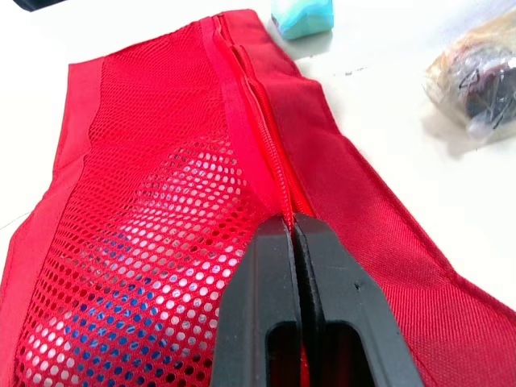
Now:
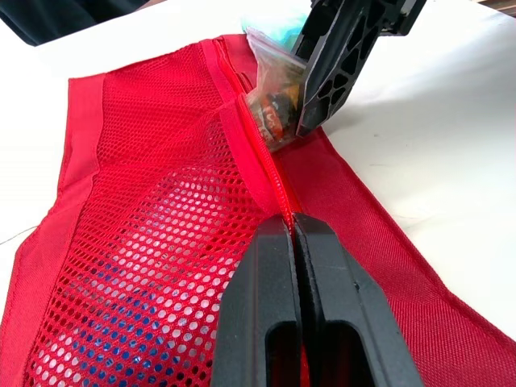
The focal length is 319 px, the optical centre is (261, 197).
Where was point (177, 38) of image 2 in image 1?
[194, 11]
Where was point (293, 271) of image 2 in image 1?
on the gripper
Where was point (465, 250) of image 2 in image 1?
out of view
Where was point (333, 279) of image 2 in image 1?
on the gripper
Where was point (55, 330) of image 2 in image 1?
on the gripper
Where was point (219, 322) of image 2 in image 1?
on the gripper
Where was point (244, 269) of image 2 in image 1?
on the gripper
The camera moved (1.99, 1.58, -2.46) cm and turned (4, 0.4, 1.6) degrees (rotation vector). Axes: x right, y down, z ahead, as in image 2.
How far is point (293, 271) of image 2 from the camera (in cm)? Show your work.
Match in image 1: it moves with the camera, so can't triangulate
Estimated depth ≈ 6.6 cm
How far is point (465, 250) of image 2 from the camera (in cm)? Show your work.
Match in image 1: out of view, so can't triangulate
Estimated depth ≈ 12.0 cm
